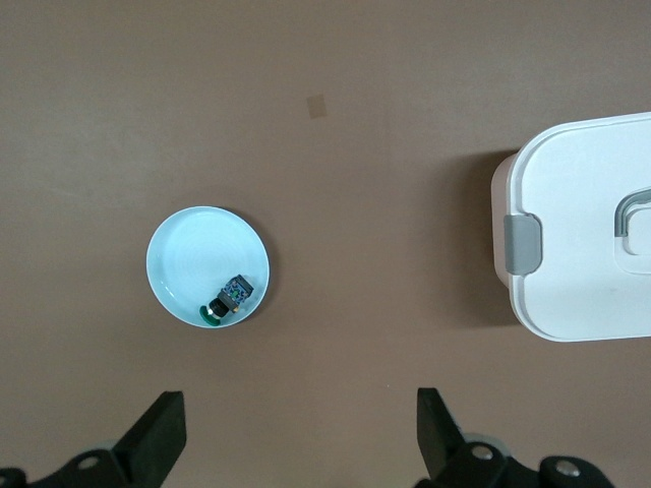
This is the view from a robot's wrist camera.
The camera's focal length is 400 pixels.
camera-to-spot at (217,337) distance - 0.617 m
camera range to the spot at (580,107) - 0.526 m
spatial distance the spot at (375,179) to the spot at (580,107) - 0.289 m
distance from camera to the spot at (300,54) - 0.534 m
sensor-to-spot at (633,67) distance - 0.514 m
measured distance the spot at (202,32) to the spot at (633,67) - 0.576 m
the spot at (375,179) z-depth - 0.559 m
